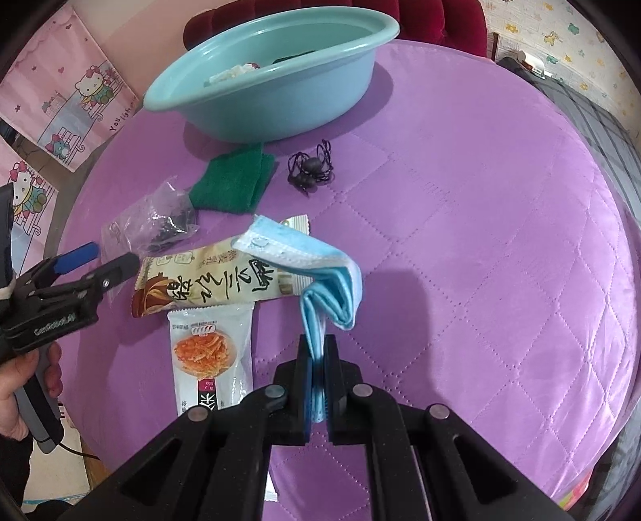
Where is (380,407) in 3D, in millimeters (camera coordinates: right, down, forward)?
(18, 42, 62)

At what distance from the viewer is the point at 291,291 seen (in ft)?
0.503

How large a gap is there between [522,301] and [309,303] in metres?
0.142

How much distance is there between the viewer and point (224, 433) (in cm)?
5.5

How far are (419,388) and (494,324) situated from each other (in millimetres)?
62

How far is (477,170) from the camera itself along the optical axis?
16.7 centimetres

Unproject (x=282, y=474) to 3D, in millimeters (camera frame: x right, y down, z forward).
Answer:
(-25, 138, 116)

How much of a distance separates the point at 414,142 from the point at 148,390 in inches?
12.24

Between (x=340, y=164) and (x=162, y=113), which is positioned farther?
(x=162, y=113)

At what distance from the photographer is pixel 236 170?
19.8 centimetres

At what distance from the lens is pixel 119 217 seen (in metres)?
0.172

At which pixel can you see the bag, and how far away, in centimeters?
(155, 224), 17.7 centimeters

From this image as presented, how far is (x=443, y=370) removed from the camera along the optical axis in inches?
4.83

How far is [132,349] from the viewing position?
0.165m

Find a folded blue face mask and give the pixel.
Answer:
(321, 264)

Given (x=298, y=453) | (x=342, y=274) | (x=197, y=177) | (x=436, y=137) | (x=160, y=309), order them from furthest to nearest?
1. (x=197, y=177)
2. (x=436, y=137)
3. (x=160, y=309)
4. (x=298, y=453)
5. (x=342, y=274)

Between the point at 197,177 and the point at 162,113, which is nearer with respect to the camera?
the point at 197,177

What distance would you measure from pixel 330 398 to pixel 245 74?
17.4 centimetres

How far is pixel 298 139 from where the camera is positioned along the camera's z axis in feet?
0.703
